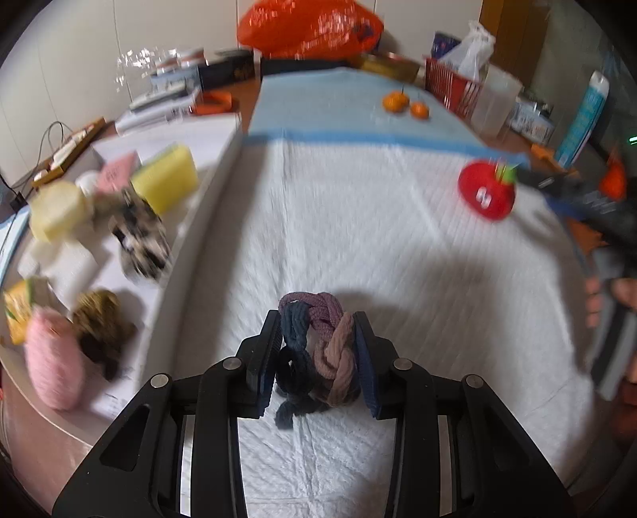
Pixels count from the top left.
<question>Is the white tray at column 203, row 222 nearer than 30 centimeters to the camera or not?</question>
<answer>yes</answer>
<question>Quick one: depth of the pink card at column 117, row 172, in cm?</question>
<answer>The pink card at column 117, row 172 appears at a camera distance of 18.2 centimeters.</answer>
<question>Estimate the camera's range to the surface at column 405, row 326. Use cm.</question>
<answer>The range from the camera to the surface at column 405, row 326 is 14.9 centimeters.</answer>
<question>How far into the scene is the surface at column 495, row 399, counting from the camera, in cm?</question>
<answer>Measured from the camera, the surface at column 495, row 399 is 5.1 centimeters away.</answer>
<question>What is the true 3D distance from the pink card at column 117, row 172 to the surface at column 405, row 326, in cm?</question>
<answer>Going straight from the pink card at column 117, row 172 to the surface at column 405, row 326 covers 30.0 centimeters.</answer>
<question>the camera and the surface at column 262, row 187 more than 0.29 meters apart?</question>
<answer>no</answer>
